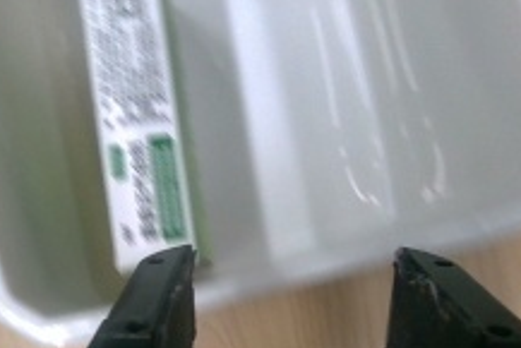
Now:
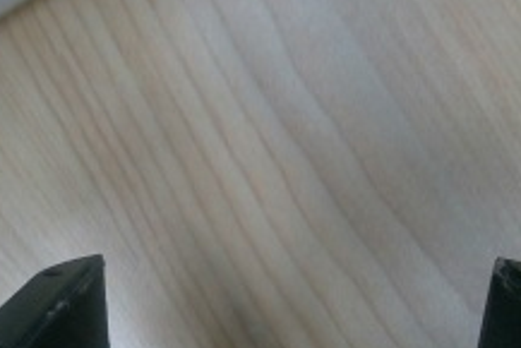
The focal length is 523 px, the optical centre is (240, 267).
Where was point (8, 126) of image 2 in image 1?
[265, 306]
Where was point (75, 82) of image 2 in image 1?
[307, 296]
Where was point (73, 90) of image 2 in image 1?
[304, 299]
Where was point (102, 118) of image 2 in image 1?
[313, 319]
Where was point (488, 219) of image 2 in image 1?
out of view
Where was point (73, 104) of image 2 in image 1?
[301, 306]
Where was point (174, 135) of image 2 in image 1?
[346, 340]
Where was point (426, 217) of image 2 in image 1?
out of view
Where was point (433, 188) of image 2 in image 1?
out of view
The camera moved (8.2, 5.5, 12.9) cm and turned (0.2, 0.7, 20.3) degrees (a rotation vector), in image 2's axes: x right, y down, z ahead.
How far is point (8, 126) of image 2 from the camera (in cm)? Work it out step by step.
Same point in image 1: (265, 306)
Lens distortion: small
Without the rotation = (265, 306) rotated by (-0.2, -0.7, -20.3) degrees = (271, 298)
Disparity in x = 271 − 8 = 263 px
Pixels from centre = 271 − 240 = 31 px
Depth = (focal length × move right − pixels from centre × move ahead) / disparity = (523 × 8.2 − 31 × 12.9) / 263 = (4288.6 − 399.9) / 263 = 3888.7 / 263 = 14.8 cm
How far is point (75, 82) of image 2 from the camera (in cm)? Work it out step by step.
Same point in image 1: (307, 296)
Lens distortion: small
Without the rotation = (307, 296) rotated by (-0.2, -0.7, -20.3) degrees = (307, 274)
Disparity in x = 307 − 75 = 232 px
Pixels from centre = 307 − 240 = 67 px
Depth = (focal length × move right − pixels from centre × move ahead) / disparity = (523 × 8.2 − 67 × 12.9) / 232 = (4288.6 − 864.3) / 232 = 3424.3 / 232 = 14.8 cm
